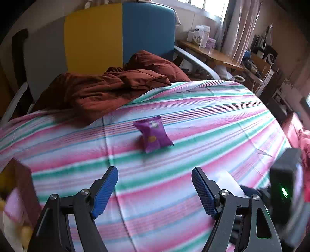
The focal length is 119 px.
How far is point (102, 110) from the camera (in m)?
0.222
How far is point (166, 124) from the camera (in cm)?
25.5
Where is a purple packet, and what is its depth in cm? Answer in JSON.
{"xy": [154, 136], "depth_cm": 20.6}
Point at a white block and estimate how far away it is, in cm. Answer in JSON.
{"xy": [228, 181], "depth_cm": 18.3}
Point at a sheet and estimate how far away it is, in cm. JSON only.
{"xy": [213, 116], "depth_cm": 29.4}
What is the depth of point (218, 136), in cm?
25.6
